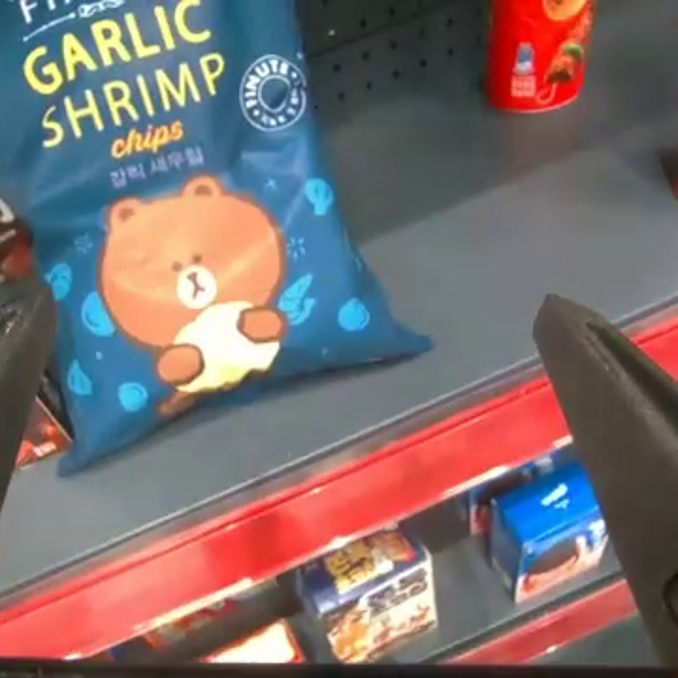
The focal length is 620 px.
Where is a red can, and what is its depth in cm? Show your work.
Pixel: (530, 76)
Opposite edges: (490, 56), (586, 56)
Size in pixels = 586 - 490 = 96 px
Actual size ~ 6.3 cm
Distance = focal length * actual size / size in pixels = 620 * 6.3 / 96 = 40.7 cm
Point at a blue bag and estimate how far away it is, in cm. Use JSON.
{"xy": [130, 104], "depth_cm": 28.5}
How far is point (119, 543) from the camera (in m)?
0.30
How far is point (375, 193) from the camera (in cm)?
43.5
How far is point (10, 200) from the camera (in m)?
0.30
